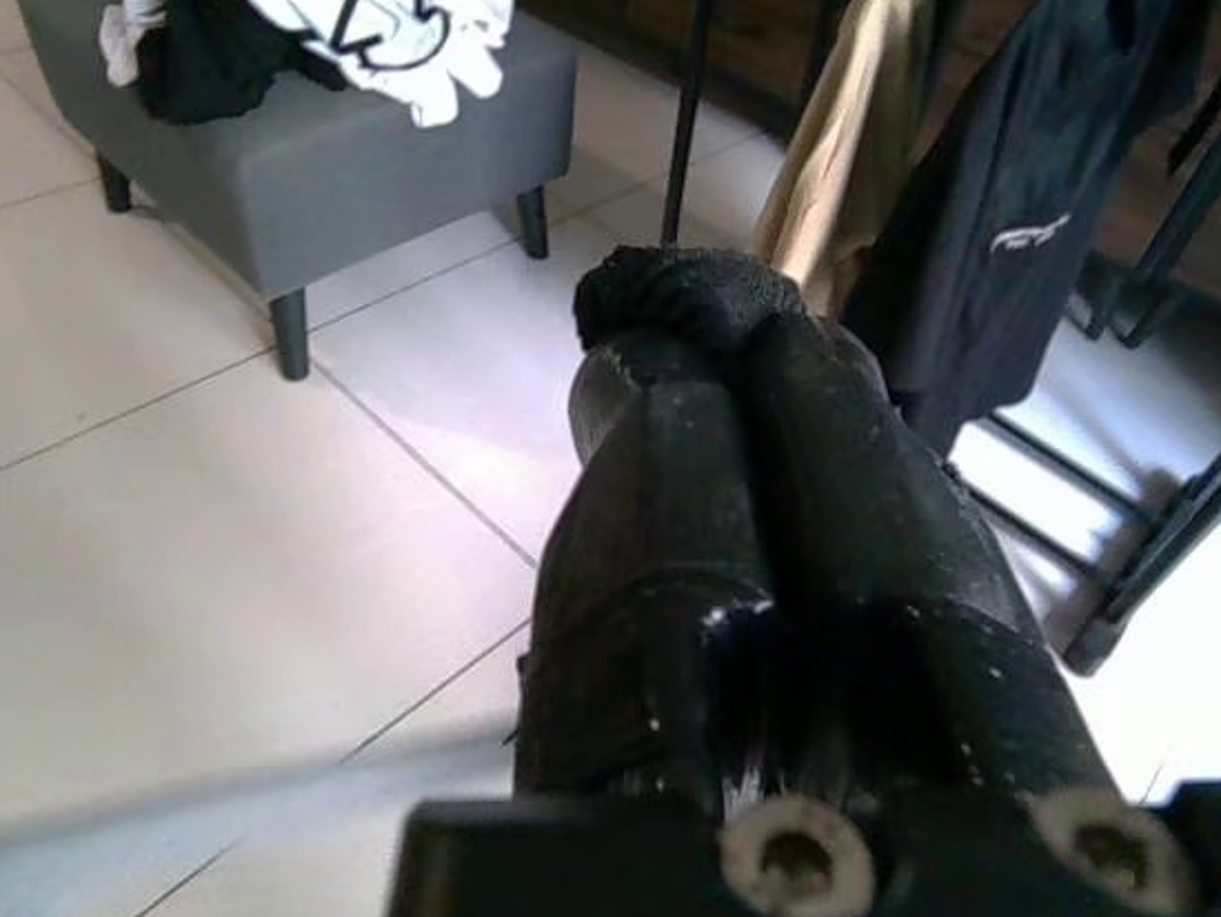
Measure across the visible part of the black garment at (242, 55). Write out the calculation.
Physical span ≈ 12.5 cm
Edges: (206, 121), (263, 18)
Span in pixels = √((263 − 206)² + (121 − 18)²) = 118 px
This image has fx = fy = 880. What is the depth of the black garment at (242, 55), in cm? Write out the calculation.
Depth = focal length × physical span ÷ span in pixels = 880 × 12.5 ÷ 118 = 93.2 cm
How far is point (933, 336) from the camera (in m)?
0.758
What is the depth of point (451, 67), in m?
1.007
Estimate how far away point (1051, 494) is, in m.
1.073
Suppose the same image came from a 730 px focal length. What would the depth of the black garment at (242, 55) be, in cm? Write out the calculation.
Depth = focal length × physical span ÷ span in pixels = 730 × 12.5 ÷ 118 = 77.3 cm
